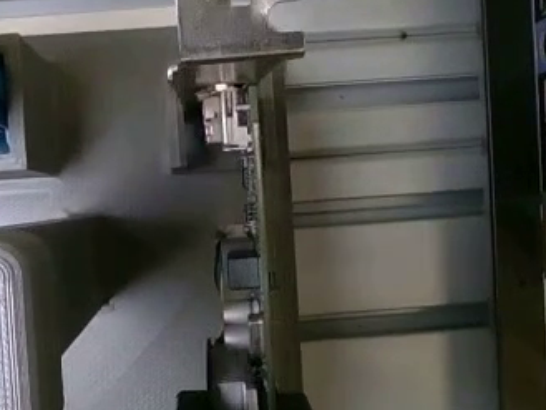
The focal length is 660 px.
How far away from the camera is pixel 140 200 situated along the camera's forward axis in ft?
0.706

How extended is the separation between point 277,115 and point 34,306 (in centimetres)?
15.0

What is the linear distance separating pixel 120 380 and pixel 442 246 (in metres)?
0.119

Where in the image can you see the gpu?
(268, 238)

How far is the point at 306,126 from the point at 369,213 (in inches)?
1.45

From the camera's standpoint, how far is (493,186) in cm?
21.7

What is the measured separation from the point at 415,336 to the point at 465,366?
2.0cm

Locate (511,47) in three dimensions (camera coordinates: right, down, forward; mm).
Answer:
(75, -50, 217)

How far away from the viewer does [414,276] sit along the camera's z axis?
9.16 inches

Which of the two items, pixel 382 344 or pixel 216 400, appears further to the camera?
pixel 382 344

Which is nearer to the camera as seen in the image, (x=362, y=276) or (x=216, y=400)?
(x=216, y=400)

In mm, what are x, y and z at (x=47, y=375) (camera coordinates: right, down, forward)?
(-29, 22, 82)

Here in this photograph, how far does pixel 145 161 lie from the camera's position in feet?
0.706

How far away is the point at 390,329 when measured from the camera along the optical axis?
0.232 metres

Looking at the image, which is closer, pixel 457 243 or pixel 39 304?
pixel 39 304

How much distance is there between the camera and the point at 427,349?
233 mm

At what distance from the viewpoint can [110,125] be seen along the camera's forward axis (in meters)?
0.214

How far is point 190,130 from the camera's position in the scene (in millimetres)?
181
